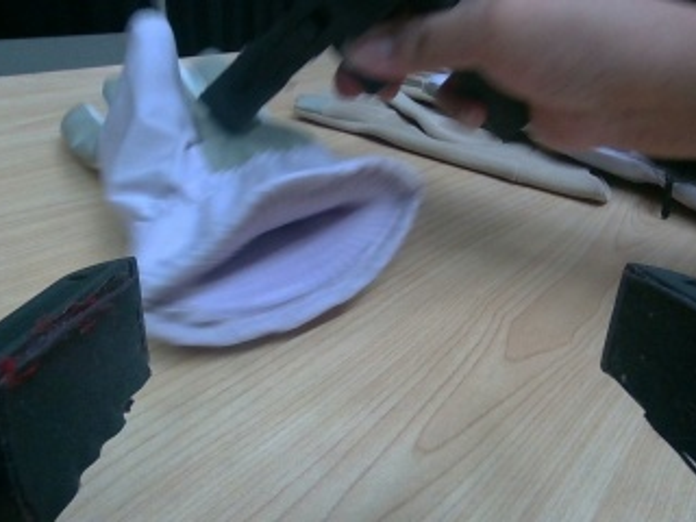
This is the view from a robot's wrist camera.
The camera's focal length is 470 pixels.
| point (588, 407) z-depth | 16.9 centimeters |
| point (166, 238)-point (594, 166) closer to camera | point (166, 238) |
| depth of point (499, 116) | 21.1 centimeters |
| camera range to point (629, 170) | 33.2 centimeters |
